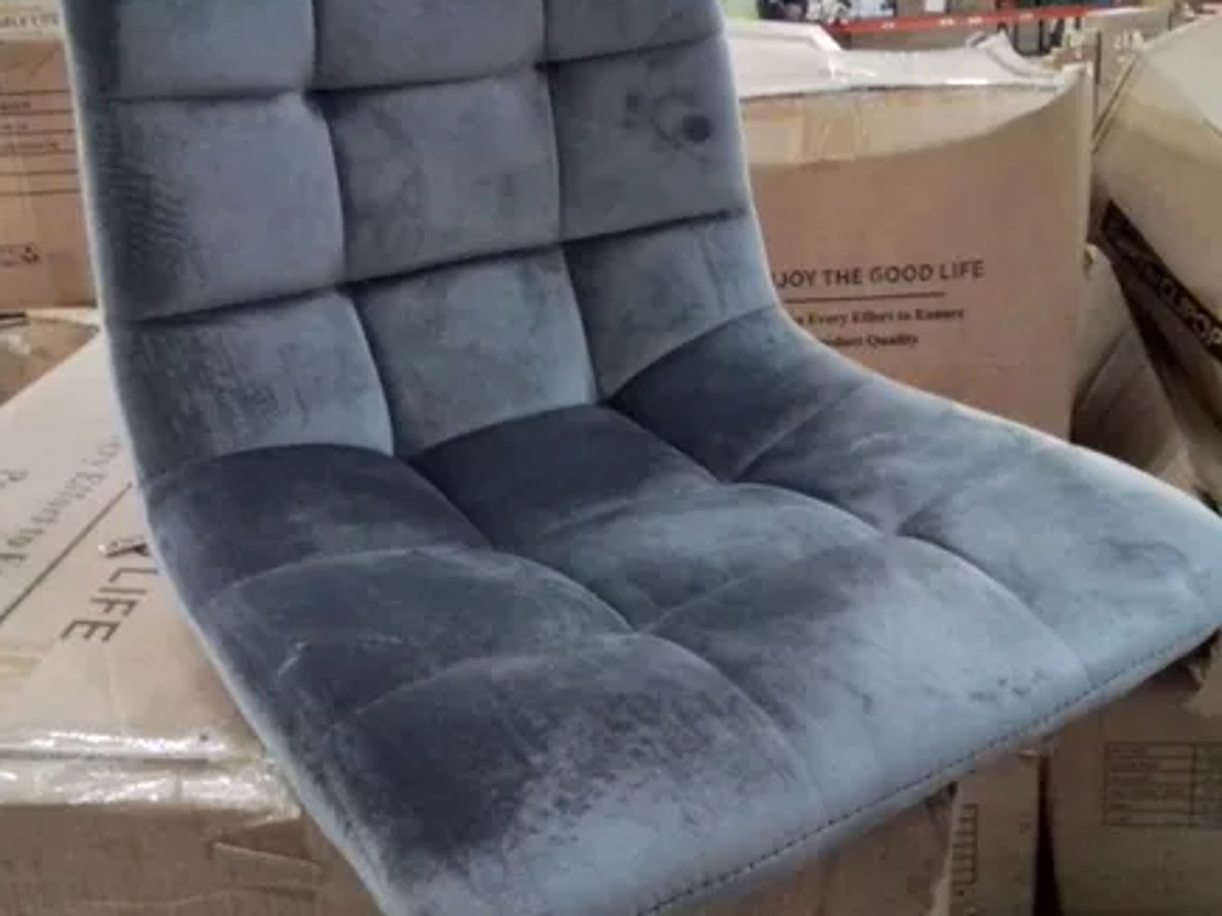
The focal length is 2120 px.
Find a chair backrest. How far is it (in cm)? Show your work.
Pixel: (400, 141)
Edge pixels: (85, 147), (737, 136)
Size in the image = √((737 − 85)² + (147 − 136)²) = 652 px
Real size ≈ 37.5 cm
Distance from the camera = focal length × real size / size in the image = 2120 × 37.5 / 652 = 121.9 cm
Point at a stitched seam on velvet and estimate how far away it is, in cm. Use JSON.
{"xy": [849, 816], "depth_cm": 96.5}
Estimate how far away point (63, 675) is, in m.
1.129
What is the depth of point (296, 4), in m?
1.173
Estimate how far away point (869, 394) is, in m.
1.203
